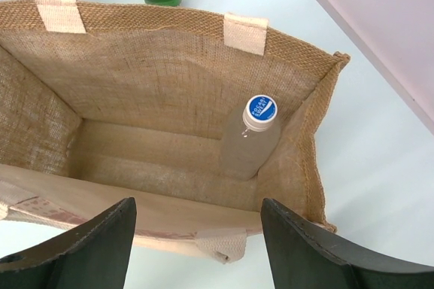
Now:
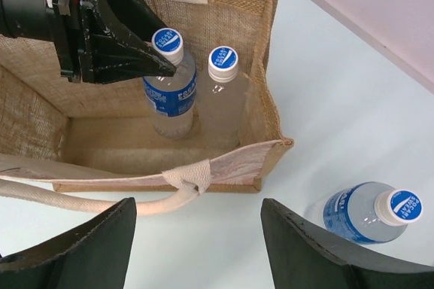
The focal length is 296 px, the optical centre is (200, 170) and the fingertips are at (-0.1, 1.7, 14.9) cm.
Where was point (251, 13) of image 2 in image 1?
[309, 74]
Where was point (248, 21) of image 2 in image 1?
[303, 79]
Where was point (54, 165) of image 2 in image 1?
[69, 188]
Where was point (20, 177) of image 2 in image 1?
[39, 214]
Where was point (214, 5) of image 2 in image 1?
[269, 57]
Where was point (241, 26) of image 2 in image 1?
[293, 81]
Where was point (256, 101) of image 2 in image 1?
[294, 165]
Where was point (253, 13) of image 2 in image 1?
[312, 74]
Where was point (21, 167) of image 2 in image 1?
[38, 195]
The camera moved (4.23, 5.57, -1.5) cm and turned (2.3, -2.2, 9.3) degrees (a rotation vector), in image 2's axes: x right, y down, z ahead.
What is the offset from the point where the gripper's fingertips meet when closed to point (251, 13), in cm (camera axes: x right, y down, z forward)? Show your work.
Same point in image 1: (309, 74)
Lens distortion: small
With the camera's turn undone = (309, 74) rotated by (-2.3, 2.2, -9.3) degrees = (304, 69)
Parallax in y = 69 - 13 = 56 px
Pixels from centre = 69 - 170 = -101 px
Depth = (focal length · move down - pixels from centre · move ahead) / parallax = (296 · 5.57 - (-101) · (-1.5)) / 56 = (1648.72 - 151.5) / 56 = 1497.22 / 56 = 26.7 cm
Right of the camera ≈ 4.7 cm
Down from the camera ≈ -14.3 cm
Offset = (right, down, depth) - fingertips = (4.7, -14.3, 26.7) - (-0.1, 1.7, 14.9) = (4.8, -16.0, 11.8) cm
Would the fingertips close on that exact spot? no
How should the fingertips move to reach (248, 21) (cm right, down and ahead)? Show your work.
Same point in image 1: (303, 79)
Lens distortion: small
With the camera's turn undone = (303, 79) rotated by (-2.3, 2.2, -9.3) degrees = (299, 74)
Parallax in y = 74 - 21 = 53 px
Pixels from centre = 74 - 170 = -96 px
Depth = (focal length · move down - pixels from centre · move ahead) / parallax = (296 · 5.57 - (-96) · (-1.5)) / 53 = (1648.72 - 144) / 53 = 1504.72 / 53 = 28.4 cm
Right of the camera ≈ 4.7 cm
Down from the camera ≈ -14.4 cm
Offset = (right, down, depth) - fingertips = (4.7, -14.4, 28.4) - (-0.1, 1.7, 14.9) = (4.8, -16.1, 13.5) cm
Would the fingertips close on that exact spot? no
